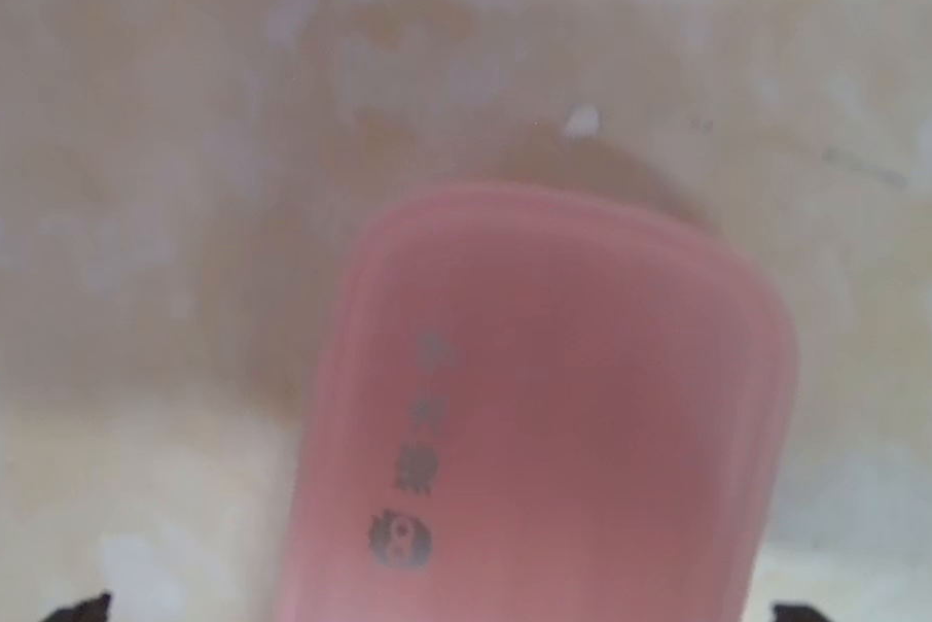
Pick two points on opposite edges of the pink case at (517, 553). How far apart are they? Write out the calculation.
True size ≈ 8.5 cm
Endpoints: (292, 515), (745, 593)
Size in pixels = √((745 - 292)² + (593 - 515)²) = 460 px
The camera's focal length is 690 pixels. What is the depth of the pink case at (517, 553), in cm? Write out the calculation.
Depth = focal length × true size / size in pixels = 690 × 8.5 / 460 = 12.8 cm
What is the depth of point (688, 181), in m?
0.121
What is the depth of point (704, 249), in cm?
12.1
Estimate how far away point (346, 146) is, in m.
0.130
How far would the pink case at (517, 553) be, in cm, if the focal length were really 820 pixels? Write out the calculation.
Depth = focal length × true size / size in pixels = 820 × 8.5 / 460 = 15.2 cm
